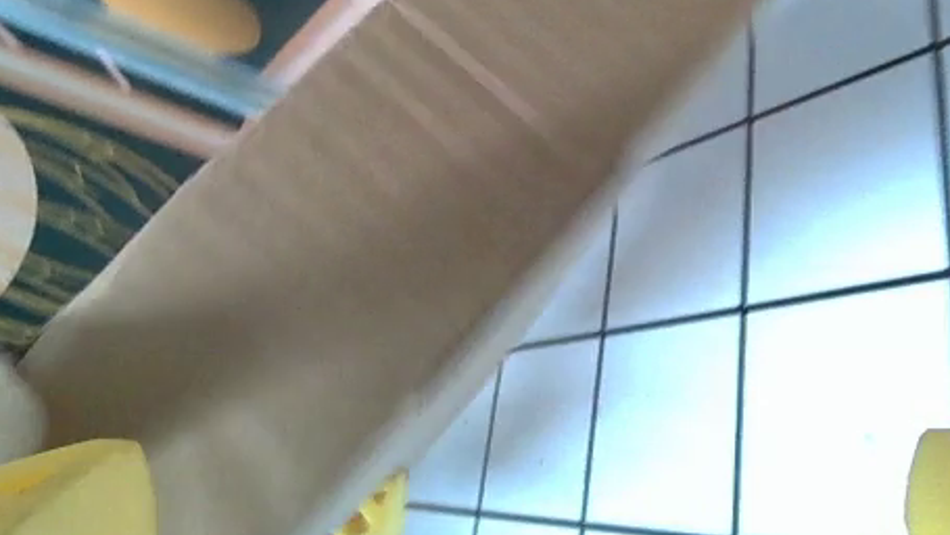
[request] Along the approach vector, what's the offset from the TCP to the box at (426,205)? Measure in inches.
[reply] 2.3
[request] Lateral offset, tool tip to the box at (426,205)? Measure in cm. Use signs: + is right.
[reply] -1.6
